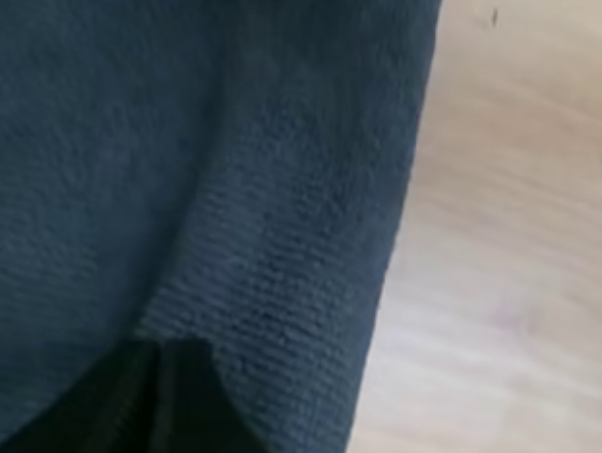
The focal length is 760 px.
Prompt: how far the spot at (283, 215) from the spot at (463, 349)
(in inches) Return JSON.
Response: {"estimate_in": 2.6}

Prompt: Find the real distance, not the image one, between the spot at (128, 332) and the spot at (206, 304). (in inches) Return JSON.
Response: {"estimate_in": 0.6}

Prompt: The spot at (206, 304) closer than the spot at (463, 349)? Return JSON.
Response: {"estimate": true}

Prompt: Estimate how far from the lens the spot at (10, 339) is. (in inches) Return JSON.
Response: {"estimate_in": 4.9}

